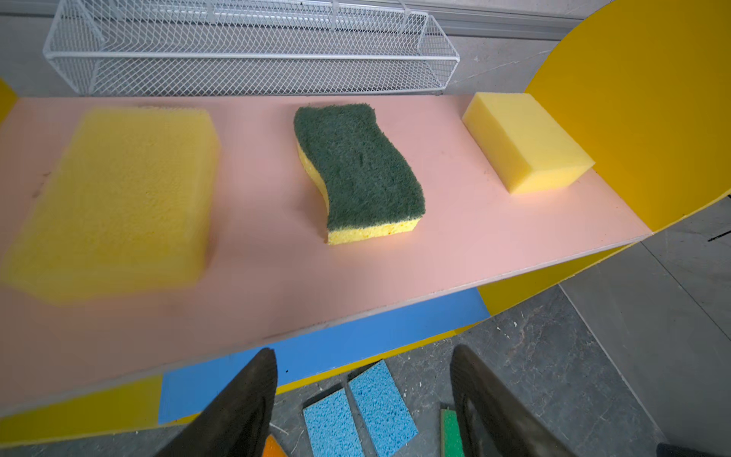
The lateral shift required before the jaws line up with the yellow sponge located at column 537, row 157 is 14.3 centimetres to the right.
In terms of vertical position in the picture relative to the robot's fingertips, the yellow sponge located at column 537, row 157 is further up.
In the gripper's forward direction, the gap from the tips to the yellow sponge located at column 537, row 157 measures 14.4 centimetres.
